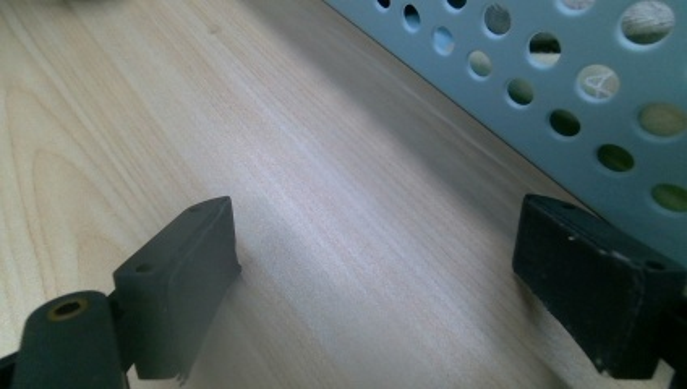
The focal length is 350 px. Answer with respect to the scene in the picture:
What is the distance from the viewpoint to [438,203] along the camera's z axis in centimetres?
11.1

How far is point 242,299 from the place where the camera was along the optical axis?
9.8cm

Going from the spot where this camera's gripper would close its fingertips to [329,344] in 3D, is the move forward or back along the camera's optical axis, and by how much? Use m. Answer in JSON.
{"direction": "back", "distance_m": 0.020}

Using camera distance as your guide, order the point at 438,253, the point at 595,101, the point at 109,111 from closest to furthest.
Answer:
the point at 595,101 → the point at 438,253 → the point at 109,111

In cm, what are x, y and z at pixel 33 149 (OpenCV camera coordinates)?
(-11.0, -1.6, 12.4)

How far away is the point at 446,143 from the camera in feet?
0.400

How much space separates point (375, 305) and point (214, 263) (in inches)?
1.75

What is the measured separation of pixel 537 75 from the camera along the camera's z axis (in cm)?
9.2

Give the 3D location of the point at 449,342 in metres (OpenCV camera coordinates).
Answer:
(0.028, 0.039, 0.092)

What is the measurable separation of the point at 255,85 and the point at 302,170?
1.80 inches

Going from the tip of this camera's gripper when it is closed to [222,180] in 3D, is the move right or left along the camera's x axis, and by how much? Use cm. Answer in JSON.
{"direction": "left", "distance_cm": 4.9}

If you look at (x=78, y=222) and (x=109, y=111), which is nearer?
(x=78, y=222)

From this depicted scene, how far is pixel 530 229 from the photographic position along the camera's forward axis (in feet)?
0.269

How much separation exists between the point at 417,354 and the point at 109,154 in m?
0.120

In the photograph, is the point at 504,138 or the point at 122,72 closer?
the point at 504,138

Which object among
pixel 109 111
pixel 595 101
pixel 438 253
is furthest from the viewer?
pixel 109 111

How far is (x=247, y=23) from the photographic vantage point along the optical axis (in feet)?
0.523

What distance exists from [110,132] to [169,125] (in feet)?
0.069

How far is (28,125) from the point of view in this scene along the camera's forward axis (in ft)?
0.424

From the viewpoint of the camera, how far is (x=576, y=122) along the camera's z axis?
0.094m

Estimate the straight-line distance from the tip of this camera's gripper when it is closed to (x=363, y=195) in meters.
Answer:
0.007

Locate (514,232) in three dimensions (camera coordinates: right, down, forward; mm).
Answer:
(52, 12, 106)

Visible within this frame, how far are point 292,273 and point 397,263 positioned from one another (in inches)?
1.20

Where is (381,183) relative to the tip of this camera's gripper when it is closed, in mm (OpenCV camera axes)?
(4, -10, 3)

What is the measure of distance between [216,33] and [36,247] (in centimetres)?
10.7

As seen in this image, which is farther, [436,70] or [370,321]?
[436,70]

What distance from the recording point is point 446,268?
0.101 metres
